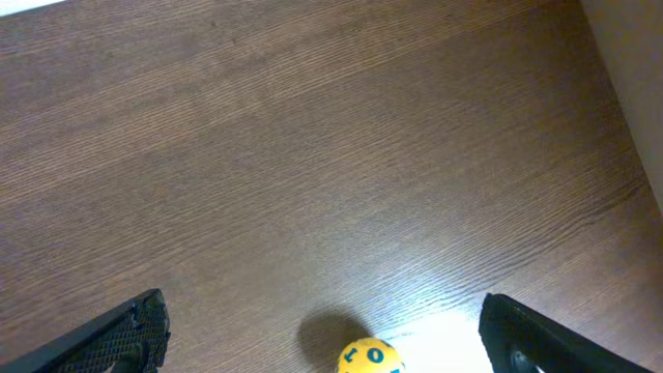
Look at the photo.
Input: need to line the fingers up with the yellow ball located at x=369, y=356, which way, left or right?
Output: right
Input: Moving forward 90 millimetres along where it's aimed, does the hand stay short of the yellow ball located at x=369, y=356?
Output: yes
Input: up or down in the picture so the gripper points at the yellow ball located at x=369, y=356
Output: down
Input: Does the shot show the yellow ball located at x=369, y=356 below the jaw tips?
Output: yes
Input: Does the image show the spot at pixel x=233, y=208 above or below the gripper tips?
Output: above
